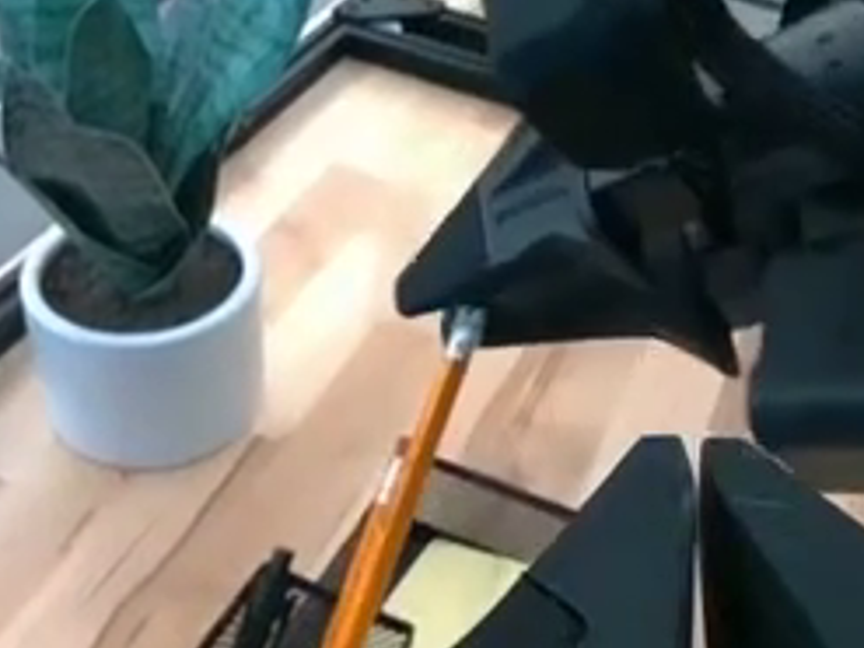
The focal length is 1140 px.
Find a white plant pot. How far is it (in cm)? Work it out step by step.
Pixel: (152, 394)
Edges: (35, 353), (259, 343)
Size in pixels = √((259 − 35)² + (353 − 343)²) = 224 px
Physical size ≈ 8.7 cm
Distance from the camera = focal length × physical size ÷ size in pixels = 1140 × 8.7 ÷ 224 = 44.3 cm
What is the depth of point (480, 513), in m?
0.49
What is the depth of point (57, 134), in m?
0.36
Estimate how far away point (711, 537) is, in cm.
9.1
